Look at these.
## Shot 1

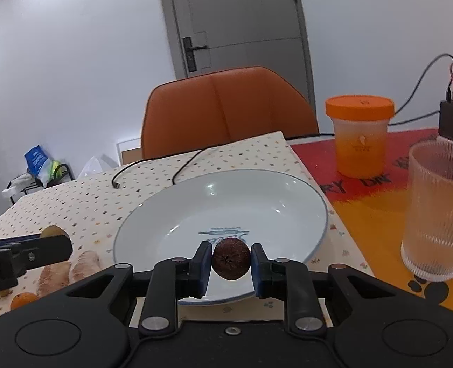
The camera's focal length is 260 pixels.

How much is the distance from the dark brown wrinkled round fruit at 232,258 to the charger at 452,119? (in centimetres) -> Roughly 45.8 centimetres
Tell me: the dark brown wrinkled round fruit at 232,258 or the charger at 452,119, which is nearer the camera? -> The dark brown wrinkled round fruit
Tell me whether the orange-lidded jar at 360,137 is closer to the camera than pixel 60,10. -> Yes
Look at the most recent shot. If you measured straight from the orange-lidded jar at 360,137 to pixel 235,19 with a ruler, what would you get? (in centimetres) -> Roughly 151.9 centimetres
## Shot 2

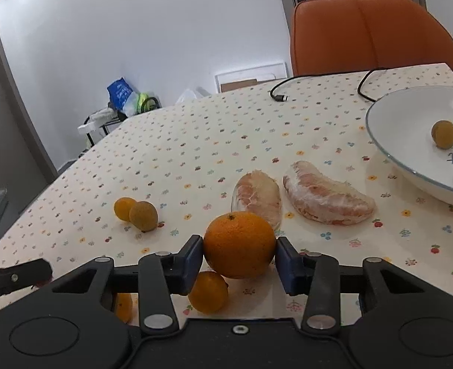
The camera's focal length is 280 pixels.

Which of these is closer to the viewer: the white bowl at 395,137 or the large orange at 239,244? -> The large orange
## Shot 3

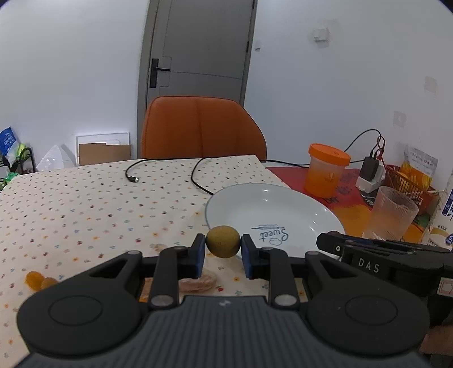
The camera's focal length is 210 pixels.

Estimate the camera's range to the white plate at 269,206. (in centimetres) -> Roughly 36.4 centimetres
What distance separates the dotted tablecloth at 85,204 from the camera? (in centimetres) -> Roughly 31.5 centimetres
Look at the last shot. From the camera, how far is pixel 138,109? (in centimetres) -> Roughly 148.4 centimetres
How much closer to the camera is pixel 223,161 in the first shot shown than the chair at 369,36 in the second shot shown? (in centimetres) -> 8.6 centimetres
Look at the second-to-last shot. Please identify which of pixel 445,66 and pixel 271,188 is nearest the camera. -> Pixel 271,188
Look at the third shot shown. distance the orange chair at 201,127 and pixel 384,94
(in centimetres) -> Roughly 76.1 centimetres
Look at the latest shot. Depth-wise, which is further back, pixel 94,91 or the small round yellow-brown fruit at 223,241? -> Pixel 94,91
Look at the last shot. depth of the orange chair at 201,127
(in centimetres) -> Roughly 72.3 centimetres
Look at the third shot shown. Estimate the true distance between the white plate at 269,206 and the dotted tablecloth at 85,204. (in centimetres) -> Roughly 33.0 centimetres
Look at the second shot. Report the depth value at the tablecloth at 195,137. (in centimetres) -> Roughly 38.7 centimetres
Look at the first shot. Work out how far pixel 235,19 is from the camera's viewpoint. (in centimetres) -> Roughly 144.9 centimetres
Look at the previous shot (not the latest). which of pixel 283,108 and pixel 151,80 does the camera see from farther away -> Pixel 151,80
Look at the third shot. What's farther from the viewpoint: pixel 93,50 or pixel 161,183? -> Pixel 93,50
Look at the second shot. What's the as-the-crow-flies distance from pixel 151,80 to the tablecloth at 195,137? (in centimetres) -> Roughly 171.8 centimetres
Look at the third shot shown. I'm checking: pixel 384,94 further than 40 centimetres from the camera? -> Yes
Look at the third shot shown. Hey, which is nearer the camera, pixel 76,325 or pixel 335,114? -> Pixel 76,325
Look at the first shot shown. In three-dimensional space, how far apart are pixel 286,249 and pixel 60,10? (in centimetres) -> Roughly 213.6 centimetres
